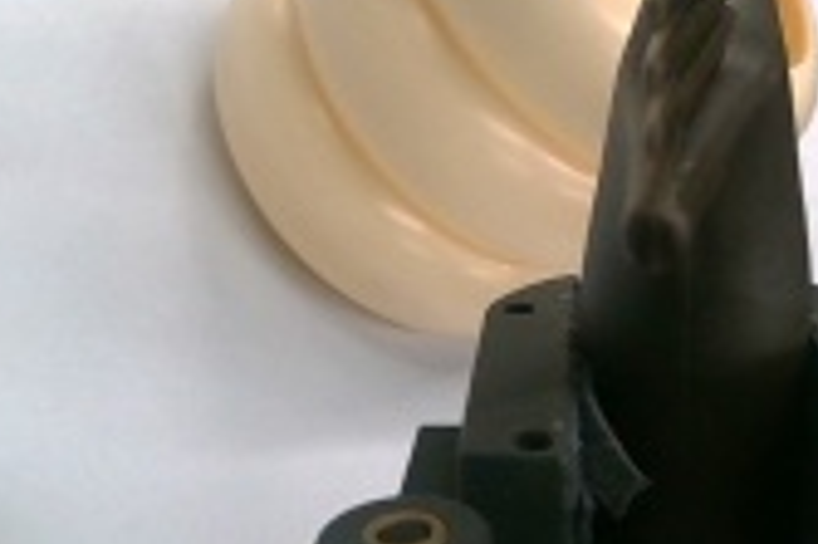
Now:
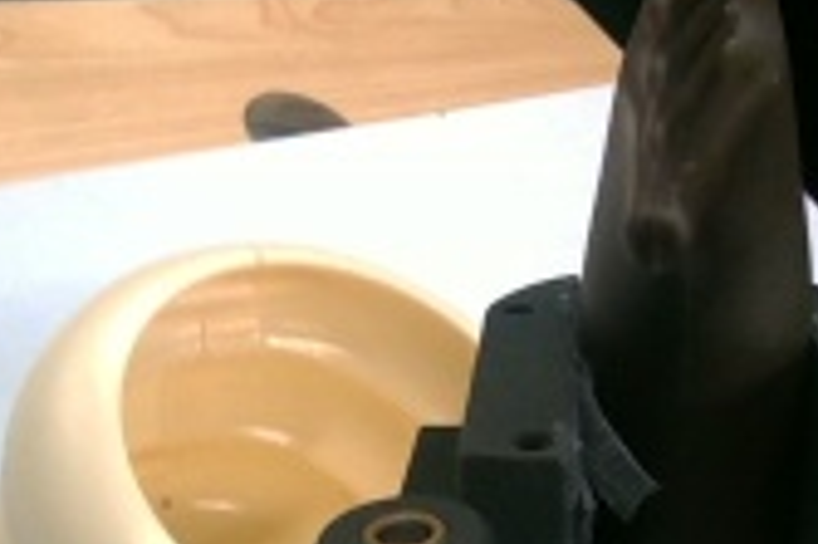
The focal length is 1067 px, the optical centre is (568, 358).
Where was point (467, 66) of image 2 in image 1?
out of view
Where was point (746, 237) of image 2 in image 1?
on the gripper
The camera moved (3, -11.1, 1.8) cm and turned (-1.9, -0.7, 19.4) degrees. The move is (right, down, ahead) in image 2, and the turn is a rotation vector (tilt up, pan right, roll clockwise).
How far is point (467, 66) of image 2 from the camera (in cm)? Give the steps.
Same point in image 1: out of view, so can't triangulate
Estimated depth ≈ 51.7 cm
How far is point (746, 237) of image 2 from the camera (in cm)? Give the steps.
Same point in image 1: it moves with the camera, so can't triangulate
Estimated depth ≈ 8.7 cm
